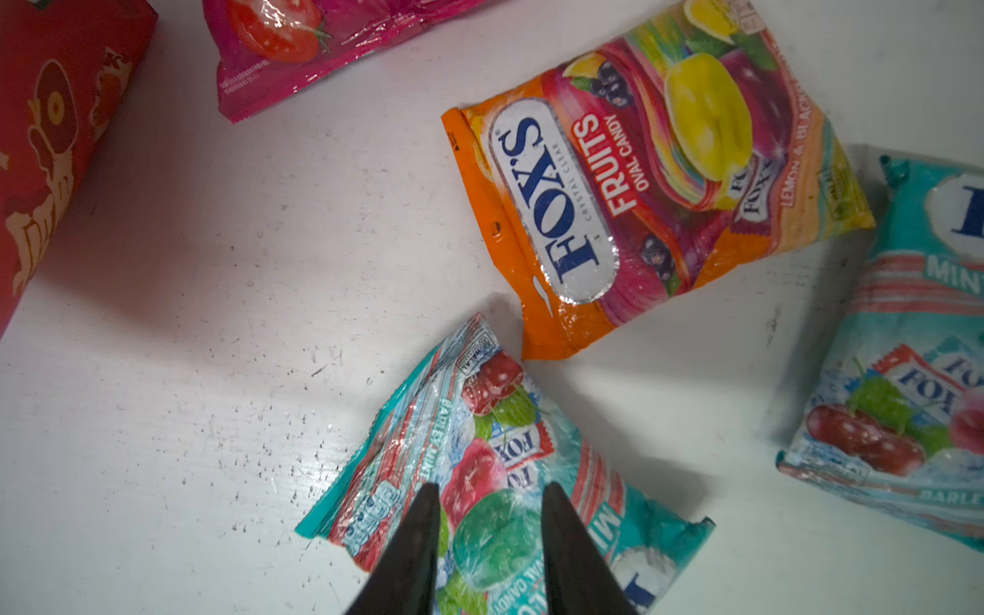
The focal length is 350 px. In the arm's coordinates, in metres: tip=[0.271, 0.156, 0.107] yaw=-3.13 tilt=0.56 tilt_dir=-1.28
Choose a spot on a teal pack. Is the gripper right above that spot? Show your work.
Teal pack: pixel (415, 426)
Where the gripper would land: (509, 434)
Offset right in the picture ~ -0.045 m
Offset up in the picture ~ 0.001 m
Picture right, in the arm's axes = (cos(yaw), sin(yaw)) = (cos(-3.13), sin(-3.13)) = (-1.000, -0.012)
Picture up, in the arm's axes = (-sin(yaw), cos(yaw)) = (0.012, -1.000)
Move = offset right * picture right + offset up * picture up = -0.045 * (-1.000, -0.012) + 0.001 * (0.012, -1.000) = (0.045, 0.000) m
New position = tip + move = (0.271, 0.156) + (0.045, 0.000) = (0.316, 0.156) m
Distance to move = sqrt(0.045**2 + 0.000**2) = 0.045 m
Lined up (within 0.02 m)? 0.045 >= 0.02, so no
